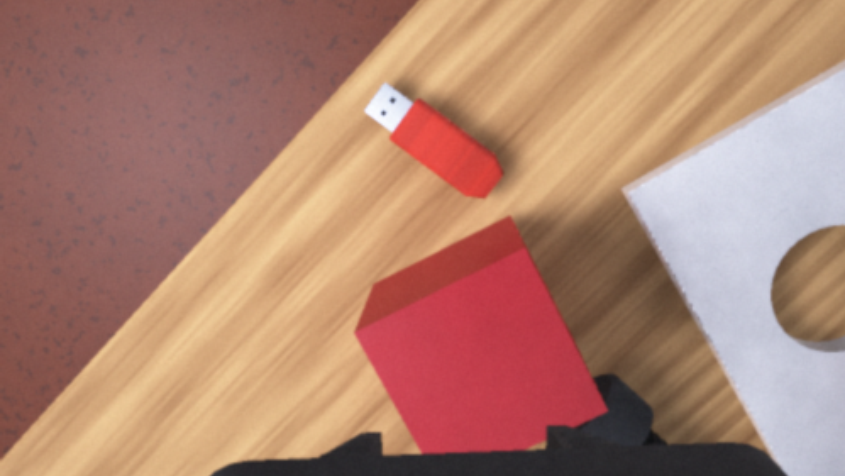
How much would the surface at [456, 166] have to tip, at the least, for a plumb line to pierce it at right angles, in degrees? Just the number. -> 0
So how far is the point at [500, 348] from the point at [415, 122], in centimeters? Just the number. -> 8.1
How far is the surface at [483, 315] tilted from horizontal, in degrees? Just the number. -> 0
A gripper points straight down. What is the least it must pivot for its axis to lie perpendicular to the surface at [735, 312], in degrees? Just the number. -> 0
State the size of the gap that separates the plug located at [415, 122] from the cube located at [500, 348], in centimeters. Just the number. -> 1.0
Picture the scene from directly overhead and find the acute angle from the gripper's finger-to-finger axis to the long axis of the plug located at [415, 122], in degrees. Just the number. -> 38
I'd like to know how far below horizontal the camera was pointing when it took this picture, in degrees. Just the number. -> 78
